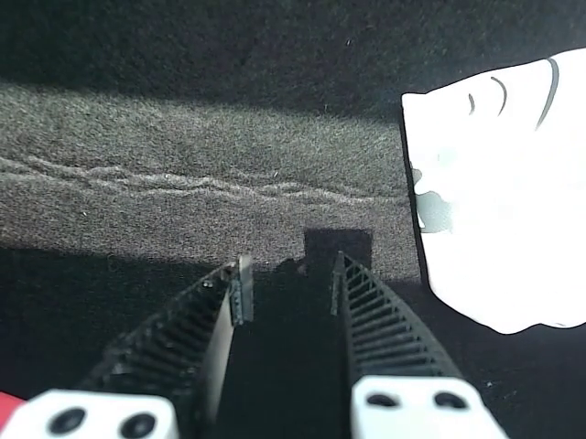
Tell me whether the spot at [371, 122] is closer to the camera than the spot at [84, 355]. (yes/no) yes
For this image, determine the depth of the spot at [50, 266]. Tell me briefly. Close to 213 mm.
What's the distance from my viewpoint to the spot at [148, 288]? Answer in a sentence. It's 221 mm away.
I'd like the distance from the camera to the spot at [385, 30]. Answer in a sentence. I'd estimate 184 mm.
